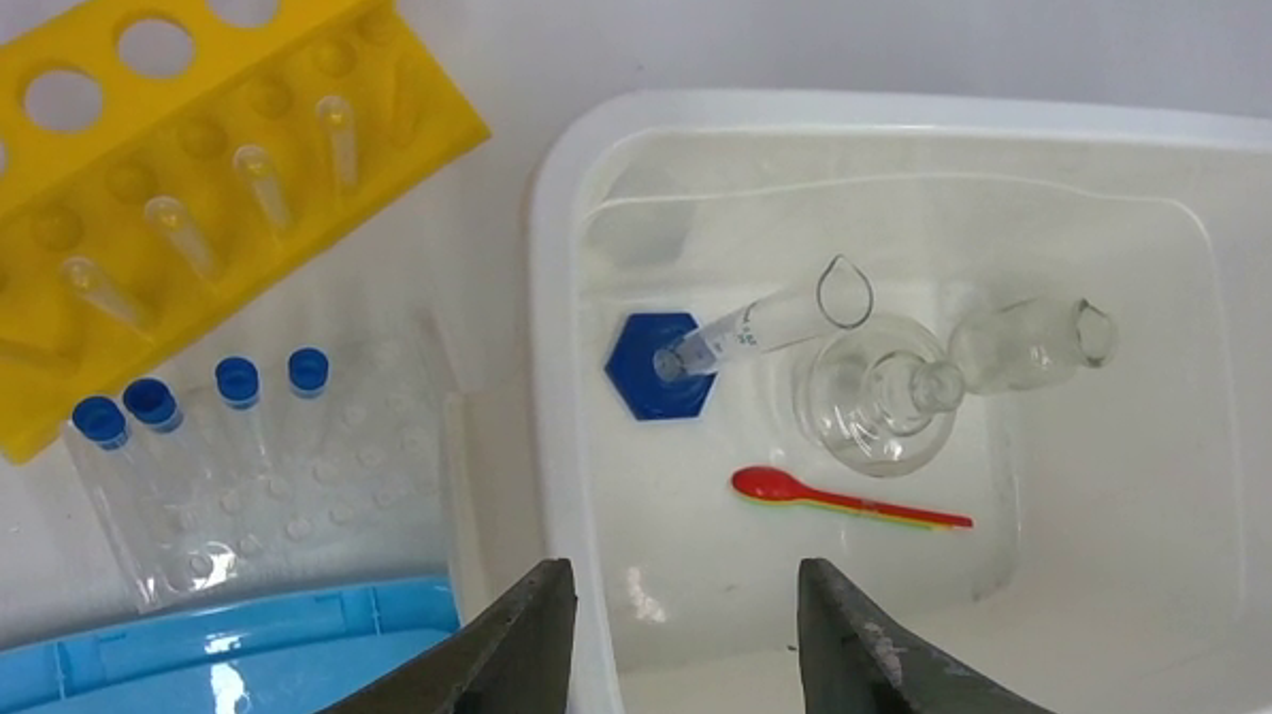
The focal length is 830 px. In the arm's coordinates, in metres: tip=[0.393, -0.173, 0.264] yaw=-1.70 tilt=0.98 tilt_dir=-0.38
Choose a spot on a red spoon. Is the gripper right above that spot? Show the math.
Red spoon: pixel (759, 482)
Going straight down, the gripper lands at: (590, 558)
Error right in the image ≈ 0.127 m
Error up in the image ≈ 0.028 m
Image right, in the arm's axes = (cos(yaw), sin(yaw)) = (cos(-1.70), sin(-1.70)) = (-0.129, -0.992)
Image up, in the arm's axes = (-sin(yaw), cos(yaw)) = (0.992, -0.129)
Move = error right × image right + error up × image up = 0.127 × (-0.129, -0.992) + 0.028 × (0.992, -0.129) = (0.011, -0.130) m
New position = tip + move = (0.393, -0.173) + (0.011, -0.130) = (0.404, -0.303) m
Distance to move = √(0.011² + (-0.130)²) = 0.130 m
Lined up (within 0.02 m)? 0.130 ≥ 0.02, so no
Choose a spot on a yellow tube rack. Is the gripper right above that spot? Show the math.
Yellow tube rack: pixel (295, 167)
Going straight down, the gripper lands at: (590, 558)
Error right in the image ≈ -0.089 m
Error up in the image ≈ 0.157 m
Image right, in the arm's axes = (cos(yaw), sin(yaw)) = (cos(-1.70), sin(-1.70)) = (-0.129, -0.992)
Image up, in the arm's axes = (-sin(yaw), cos(yaw)) = (0.992, -0.129)
Move = error right × image right + error up × image up = -0.089 × (-0.129, -0.992) + 0.157 × (0.992, -0.129) = (0.167, 0.068) m
New position = tip + move = (0.393, -0.173) + (0.167, 0.068) = (0.560, -0.105) m
Distance to move = √(0.167² + 0.068²) = 0.180 m
Lined up (within 0.02 m)? 0.180 ≥ 0.02, so no
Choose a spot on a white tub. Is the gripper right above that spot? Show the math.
White tub: pixel (1153, 578)
Going straight down, the gripper lands at: (590, 558)
Error right in the image ≈ 0.303 m
Error up in the image ≈ -0.022 m
Image right, in the arm's axes = (cos(yaw), sin(yaw)) = (cos(-1.70), sin(-1.70)) = (-0.129, -0.992)
Image up, in the arm's axes = (-sin(yaw), cos(yaw)) = (0.992, -0.129)
Move = error right × image right + error up × image up = 0.303 × (-0.129, -0.992) + (-0.022) × (0.992, -0.129) = (-0.061, -0.298) m
New position = tip + move = (0.393, -0.173) + (-0.061, -0.298) = (0.332, -0.471) m
Distance to move = √((-0.061)² + (-0.298)²) = 0.304 m
Lined up (within 0.02 m)? 0.304 ≥ 0.02, so no
